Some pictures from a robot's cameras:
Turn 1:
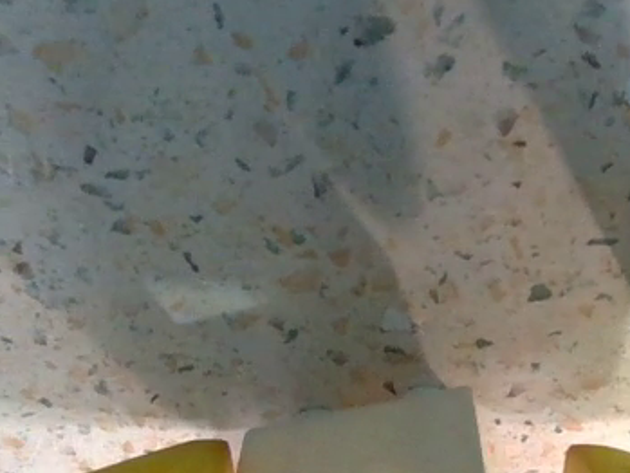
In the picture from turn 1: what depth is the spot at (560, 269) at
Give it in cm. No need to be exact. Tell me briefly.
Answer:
That's 9cm.
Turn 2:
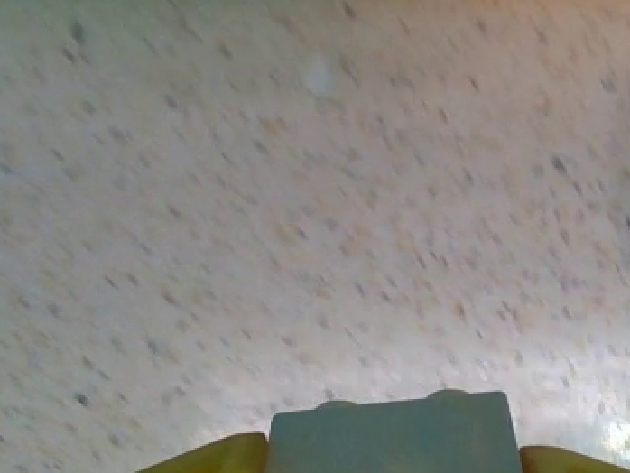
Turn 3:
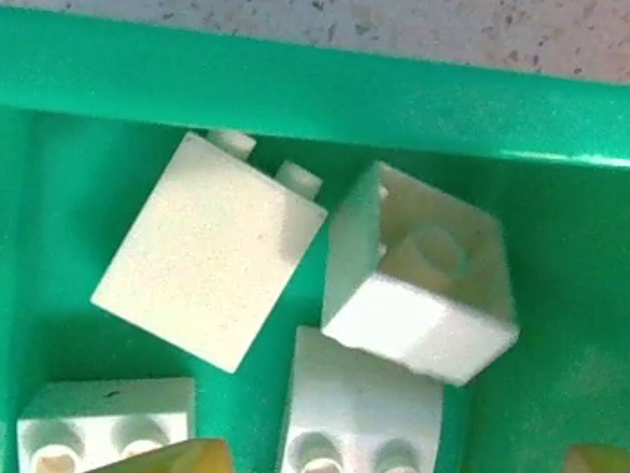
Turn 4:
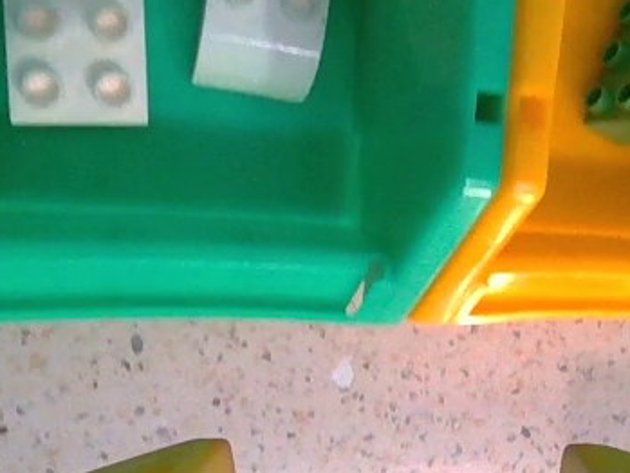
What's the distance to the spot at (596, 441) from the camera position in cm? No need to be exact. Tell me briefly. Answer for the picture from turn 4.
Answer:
Approximately 25cm.
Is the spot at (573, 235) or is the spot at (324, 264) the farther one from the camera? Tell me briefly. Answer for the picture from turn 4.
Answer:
Farther: the spot at (573, 235)
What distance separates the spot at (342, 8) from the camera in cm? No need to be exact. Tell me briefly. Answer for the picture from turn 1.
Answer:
That's 7cm.
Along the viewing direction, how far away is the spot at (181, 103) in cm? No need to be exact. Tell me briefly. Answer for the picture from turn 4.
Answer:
Looks like 20cm.
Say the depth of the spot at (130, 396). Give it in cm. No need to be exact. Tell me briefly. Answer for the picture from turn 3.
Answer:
15cm or so.
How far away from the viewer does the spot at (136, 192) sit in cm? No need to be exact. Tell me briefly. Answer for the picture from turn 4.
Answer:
20cm.
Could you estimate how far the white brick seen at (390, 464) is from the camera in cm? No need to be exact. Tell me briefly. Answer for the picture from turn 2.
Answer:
I'd estimate 9cm.
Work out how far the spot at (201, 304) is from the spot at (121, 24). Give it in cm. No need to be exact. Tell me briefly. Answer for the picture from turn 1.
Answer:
Looks like 4cm.
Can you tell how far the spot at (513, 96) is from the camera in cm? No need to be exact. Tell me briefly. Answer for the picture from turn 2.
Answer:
19cm from the camera.
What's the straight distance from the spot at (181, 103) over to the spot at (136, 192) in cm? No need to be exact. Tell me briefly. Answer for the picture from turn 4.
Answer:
approx 3cm
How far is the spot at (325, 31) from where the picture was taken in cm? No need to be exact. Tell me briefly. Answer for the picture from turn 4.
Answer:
Depth: 21cm.
